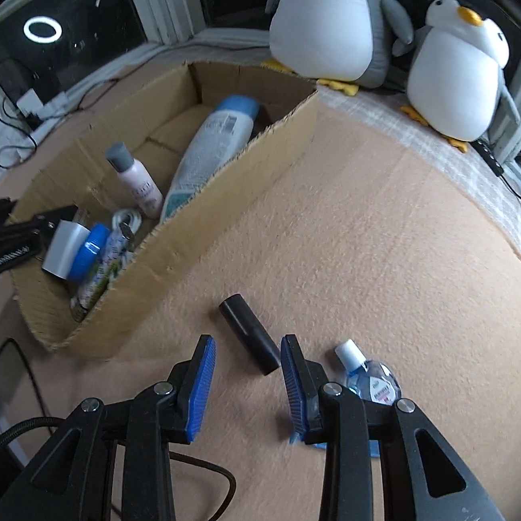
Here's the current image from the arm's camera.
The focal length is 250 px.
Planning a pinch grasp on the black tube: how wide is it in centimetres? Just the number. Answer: 1.6
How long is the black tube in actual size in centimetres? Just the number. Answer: 5.2
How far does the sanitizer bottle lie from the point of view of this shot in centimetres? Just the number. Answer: 12.5
